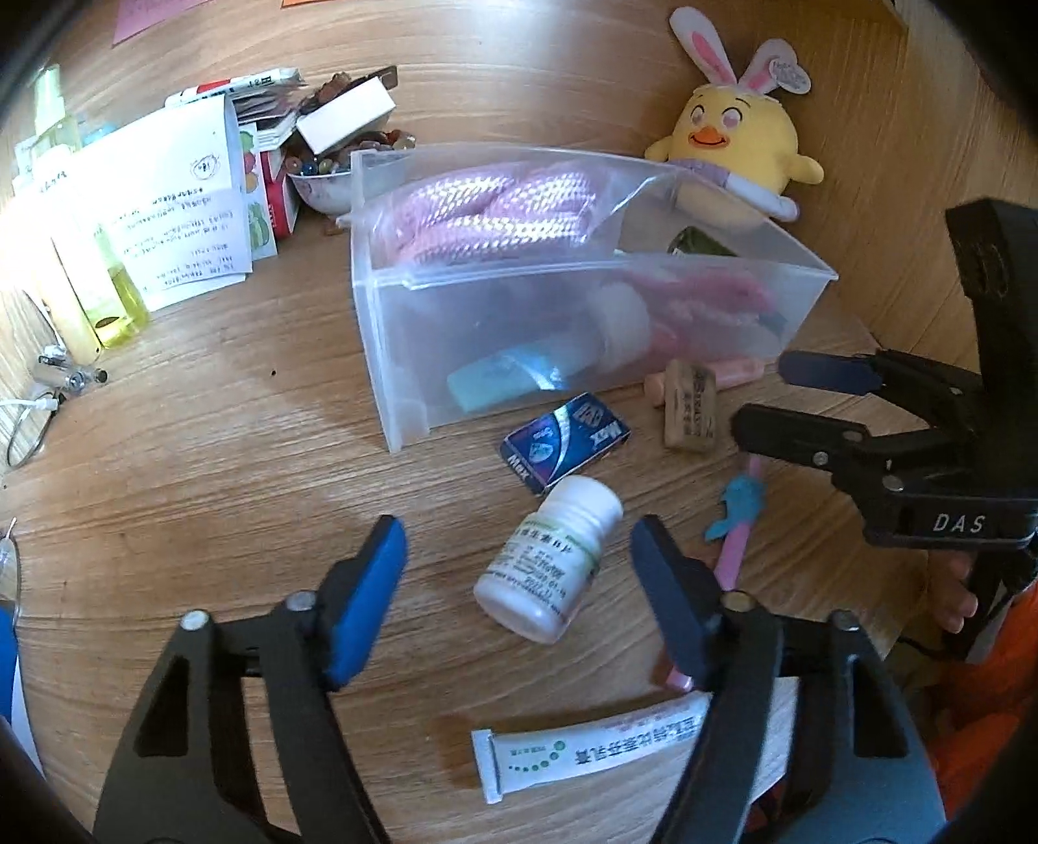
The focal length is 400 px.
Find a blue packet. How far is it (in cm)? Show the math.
Location: (565, 442)
Endpoints: (545, 413), (582, 469)
Apparent size = sqrt((582 - 545)^2 + (469 - 413)^2) = 67 px
Real size ≈ 2.8 cm
Depth = focal length * real size / apparent size = 400 * 2.8 / 67 = 16.7 cm
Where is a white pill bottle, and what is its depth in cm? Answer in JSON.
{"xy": [549, 559], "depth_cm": 10.3}
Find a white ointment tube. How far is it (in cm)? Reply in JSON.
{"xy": [584, 754], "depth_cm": 8.3}
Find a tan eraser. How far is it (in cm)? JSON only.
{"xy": [691, 413], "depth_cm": 16.3}
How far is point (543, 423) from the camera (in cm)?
16.2
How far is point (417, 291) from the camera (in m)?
0.101
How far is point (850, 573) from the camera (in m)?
0.134
